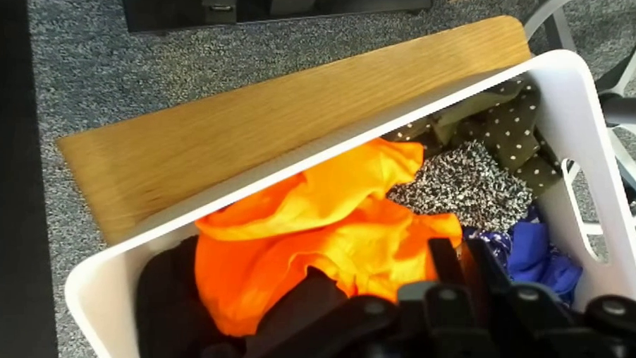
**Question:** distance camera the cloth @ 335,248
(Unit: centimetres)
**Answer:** 41.0 centimetres

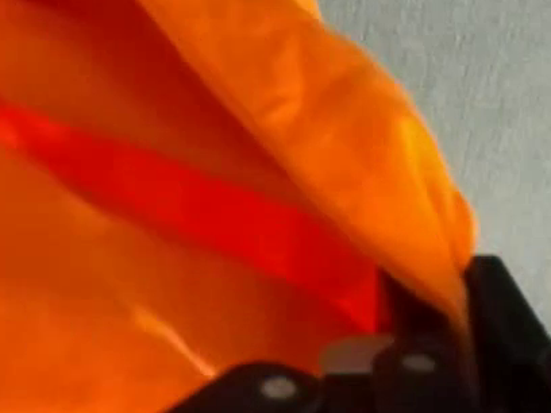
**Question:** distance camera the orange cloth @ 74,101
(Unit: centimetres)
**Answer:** 17.9 centimetres

